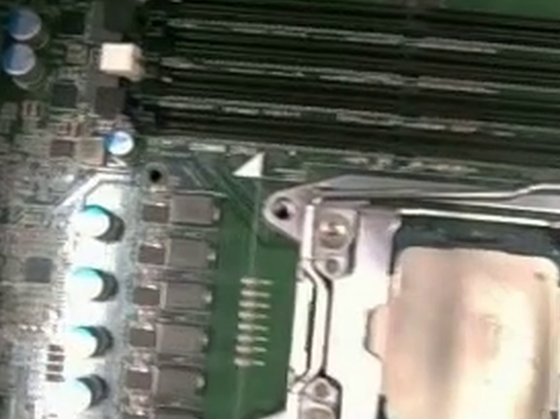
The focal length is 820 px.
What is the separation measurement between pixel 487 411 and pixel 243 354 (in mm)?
59

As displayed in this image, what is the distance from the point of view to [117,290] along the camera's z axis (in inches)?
7.78

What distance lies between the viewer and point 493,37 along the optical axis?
203 mm

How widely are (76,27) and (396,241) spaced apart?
0.096 metres

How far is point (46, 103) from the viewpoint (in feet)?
0.672

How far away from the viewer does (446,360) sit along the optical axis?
187mm

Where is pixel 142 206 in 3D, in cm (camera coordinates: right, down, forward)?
(-3.4, -0.1, 20.1)

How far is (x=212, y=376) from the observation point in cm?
19.5

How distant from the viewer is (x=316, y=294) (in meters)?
0.193

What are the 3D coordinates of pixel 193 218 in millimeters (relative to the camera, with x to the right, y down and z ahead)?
(-20, 2, 194)

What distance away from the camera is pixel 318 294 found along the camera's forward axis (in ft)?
0.634

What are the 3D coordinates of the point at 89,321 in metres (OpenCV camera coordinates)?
(-0.046, 0.027, 0.197)

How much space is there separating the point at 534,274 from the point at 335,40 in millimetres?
74

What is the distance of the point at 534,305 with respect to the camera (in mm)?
189

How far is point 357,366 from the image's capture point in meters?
0.189

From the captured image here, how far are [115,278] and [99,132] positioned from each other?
0.120ft

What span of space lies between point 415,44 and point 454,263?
0.055m
